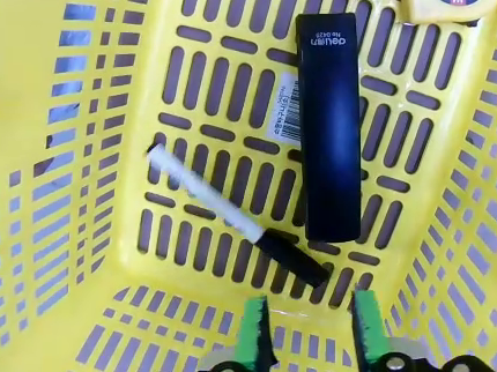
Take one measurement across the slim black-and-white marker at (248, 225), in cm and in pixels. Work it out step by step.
True size ~ 13.6 cm
Edges: (149, 151), (322, 281)
Size in the image = sqrt((322 - 149)**2 + (281 - 151)**2) = 216 px
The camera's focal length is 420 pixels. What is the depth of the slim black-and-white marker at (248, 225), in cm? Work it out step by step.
Depth = focal length * true size / size in the image = 420 * 13.6 / 216 = 26.4 cm
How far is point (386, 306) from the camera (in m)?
0.269
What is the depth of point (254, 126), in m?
0.243
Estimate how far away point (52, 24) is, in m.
0.144
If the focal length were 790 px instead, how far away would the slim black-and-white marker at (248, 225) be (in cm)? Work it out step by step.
Depth = focal length * true size / size in the image = 790 * 13.6 / 216 = 49.7 cm
